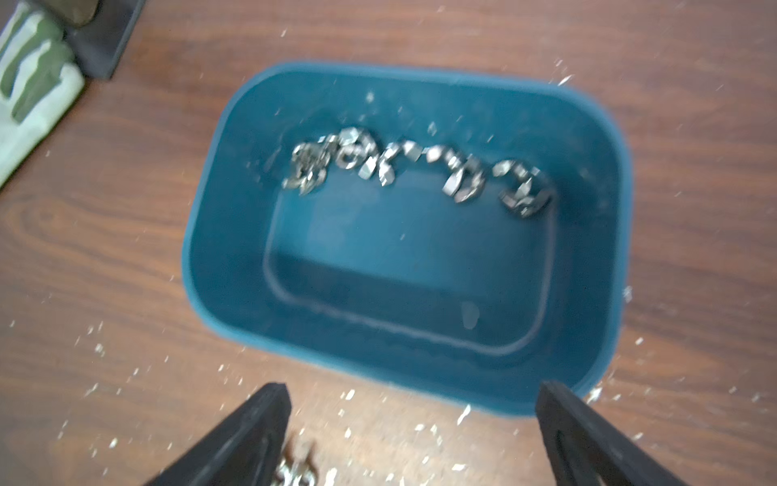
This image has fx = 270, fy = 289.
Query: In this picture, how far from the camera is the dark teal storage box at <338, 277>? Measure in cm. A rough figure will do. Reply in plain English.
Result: Looking through the camera, the dark teal storage box at <338, 277> is about 22 cm away.
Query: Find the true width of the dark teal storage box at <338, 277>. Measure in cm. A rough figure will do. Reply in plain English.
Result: From the image, the width of the dark teal storage box at <338, 277> is estimated at 17 cm.
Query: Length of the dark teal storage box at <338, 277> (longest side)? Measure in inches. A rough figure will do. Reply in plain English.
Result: End to end, the dark teal storage box at <338, 277> spans about 10 in.
